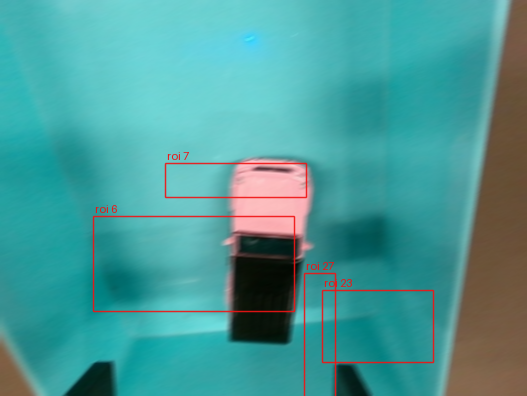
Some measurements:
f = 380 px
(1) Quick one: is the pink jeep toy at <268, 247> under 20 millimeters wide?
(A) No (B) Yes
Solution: A
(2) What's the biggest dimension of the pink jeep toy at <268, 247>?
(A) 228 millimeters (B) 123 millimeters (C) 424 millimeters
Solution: B
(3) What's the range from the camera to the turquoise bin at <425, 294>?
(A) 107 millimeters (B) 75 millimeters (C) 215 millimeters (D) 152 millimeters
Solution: C
